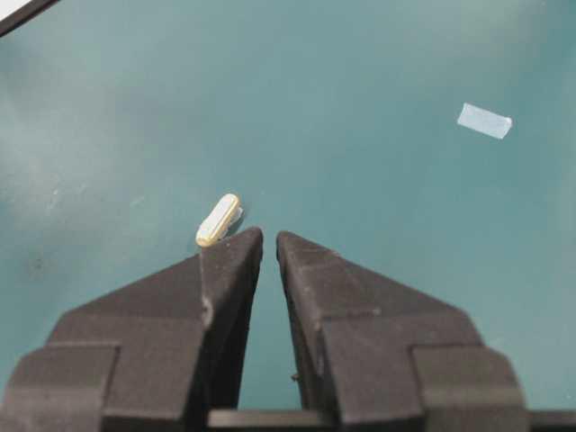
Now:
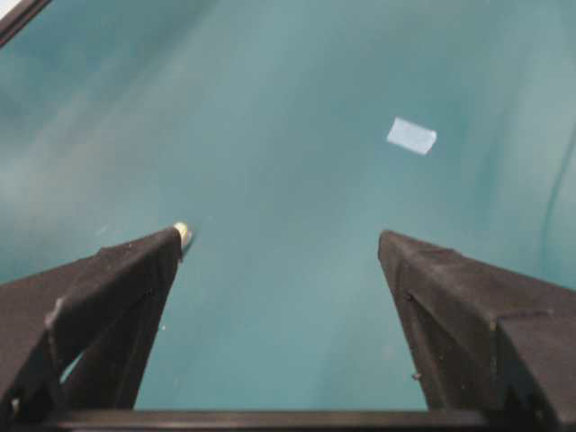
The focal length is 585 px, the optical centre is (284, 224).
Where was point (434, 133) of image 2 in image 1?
[509, 119]
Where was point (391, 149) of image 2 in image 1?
[462, 135]
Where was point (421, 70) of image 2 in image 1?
[485, 61]
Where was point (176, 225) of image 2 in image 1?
[227, 198]
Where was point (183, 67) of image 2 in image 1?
[228, 46]
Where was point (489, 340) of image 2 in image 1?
on the gripper
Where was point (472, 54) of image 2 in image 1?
[536, 49]
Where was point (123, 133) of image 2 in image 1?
[163, 105]
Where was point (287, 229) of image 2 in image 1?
[353, 209]
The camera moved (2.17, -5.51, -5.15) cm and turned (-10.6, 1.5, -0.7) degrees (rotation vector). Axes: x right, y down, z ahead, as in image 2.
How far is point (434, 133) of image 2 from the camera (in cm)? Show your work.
Match in image 1: (509, 119)
Lens distortion: small
With the camera's turn undone = (509, 119) rotated by (10.6, -1.5, 0.7) degrees = (505, 7)
Shift in y = 7 - 133 = -126 px
Pixels from centre = 7 - 224 = -217 px
Depth = (focal length * move down - pixels from centre * move ahead) / shift = (585 * (-5.51) - (-217) * (-5.15)) / (-126) = (-3223.35 - 1117.55) / (-126) = -4340.9 / (-126) = 34.5 cm
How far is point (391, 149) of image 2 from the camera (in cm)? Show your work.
Match in image 1: (462, 135)
Lens distortion: small
With the camera's turn undone = (462, 135) rotated by (10.6, -1.5, 0.7) degrees = (455, 23)
Shift in y = 23 - 149 = -126 px
Pixels from centre = 23 - 224 = -201 px
Depth = (focal length * move down - pixels from centre * move ahead) / shift = (585 * (-5.51) - (-201) * (-5.15)) / (-126) = (-3223.35 - 1035.15) / (-126) = -4258.5 / (-126) = 33.8 cm
